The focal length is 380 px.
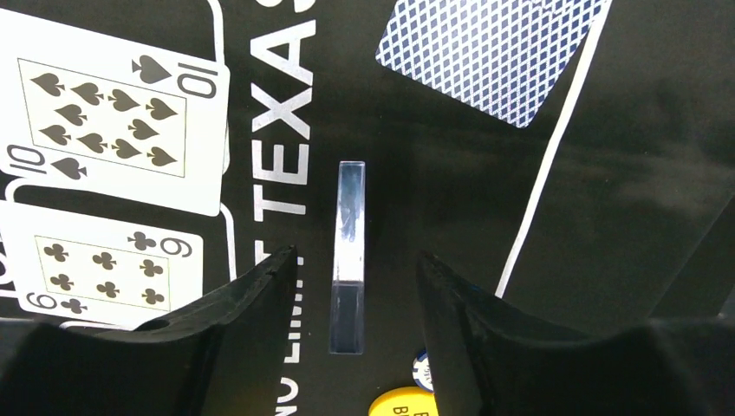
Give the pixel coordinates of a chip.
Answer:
(425, 368)

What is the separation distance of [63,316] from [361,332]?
166 millimetres

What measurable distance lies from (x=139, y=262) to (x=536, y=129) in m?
0.179

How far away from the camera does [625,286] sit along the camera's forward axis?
0.577 feet

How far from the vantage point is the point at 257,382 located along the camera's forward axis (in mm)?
95

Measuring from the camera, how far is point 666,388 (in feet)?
0.107

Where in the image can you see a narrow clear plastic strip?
(349, 234)

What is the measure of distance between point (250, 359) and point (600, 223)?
150 mm

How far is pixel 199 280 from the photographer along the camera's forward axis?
0.175 meters

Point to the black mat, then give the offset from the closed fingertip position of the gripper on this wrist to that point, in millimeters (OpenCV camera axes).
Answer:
(433,199), offset (33, -23, 5)

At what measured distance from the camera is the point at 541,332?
70mm

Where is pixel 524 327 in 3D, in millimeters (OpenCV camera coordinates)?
(32, 23, 73)

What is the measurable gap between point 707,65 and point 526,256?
0.093 m

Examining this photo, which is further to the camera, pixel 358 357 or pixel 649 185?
pixel 358 357

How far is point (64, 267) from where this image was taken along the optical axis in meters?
0.171

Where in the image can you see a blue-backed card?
(494, 52)

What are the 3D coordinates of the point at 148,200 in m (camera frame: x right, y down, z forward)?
(-0.088, -0.005, 0.155)

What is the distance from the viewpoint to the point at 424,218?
159 millimetres

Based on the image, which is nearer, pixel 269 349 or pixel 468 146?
pixel 269 349

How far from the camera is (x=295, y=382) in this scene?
0.208m

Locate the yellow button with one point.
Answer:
(404,406)
